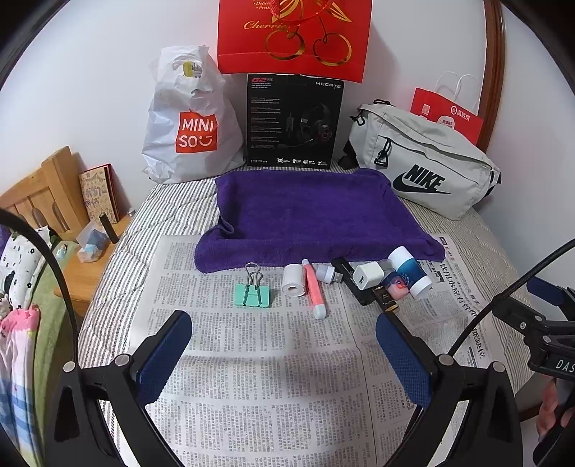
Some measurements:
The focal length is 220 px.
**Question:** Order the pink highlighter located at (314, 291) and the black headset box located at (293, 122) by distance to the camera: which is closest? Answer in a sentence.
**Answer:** Comparing the pink highlighter located at (314, 291) and the black headset box located at (293, 122), the smaller distance from the camera belongs to the pink highlighter.

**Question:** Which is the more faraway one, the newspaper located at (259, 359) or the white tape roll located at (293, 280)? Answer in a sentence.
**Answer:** Of the newspaper located at (259, 359) and the white tape roll located at (293, 280), the camera is farther from the white tape roll.

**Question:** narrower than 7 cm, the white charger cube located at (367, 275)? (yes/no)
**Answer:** Yes.

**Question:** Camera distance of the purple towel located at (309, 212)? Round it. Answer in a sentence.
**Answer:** From the viewpoint of this photo, the purple towel located at (309, 212) is 38 cm away.

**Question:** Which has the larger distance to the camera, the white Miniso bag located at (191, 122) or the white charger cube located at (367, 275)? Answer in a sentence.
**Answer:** Of the two, the white Miniso bag located at (191, 122) and the white charger cube located at (367, 275), the farther is the white Miniso bag.

